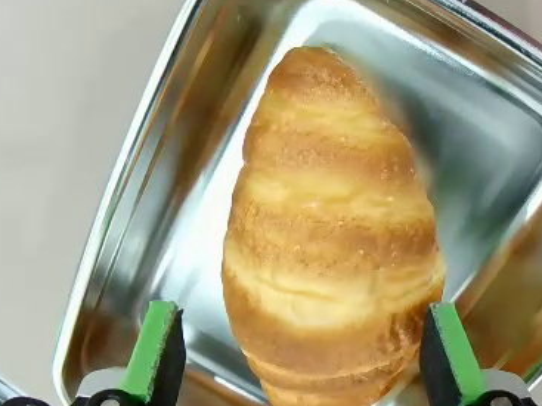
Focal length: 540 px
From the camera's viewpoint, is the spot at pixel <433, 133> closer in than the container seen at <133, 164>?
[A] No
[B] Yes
[A] No

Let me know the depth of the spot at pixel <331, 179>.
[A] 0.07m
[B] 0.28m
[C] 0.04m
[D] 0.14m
[D] 0.14m

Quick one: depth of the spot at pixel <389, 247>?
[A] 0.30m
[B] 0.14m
[B] 0.14m

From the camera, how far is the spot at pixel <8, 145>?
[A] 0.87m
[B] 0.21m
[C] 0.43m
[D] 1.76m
[B] 0.21m

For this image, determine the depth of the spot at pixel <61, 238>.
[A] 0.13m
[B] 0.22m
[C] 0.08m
[B] 0.22m

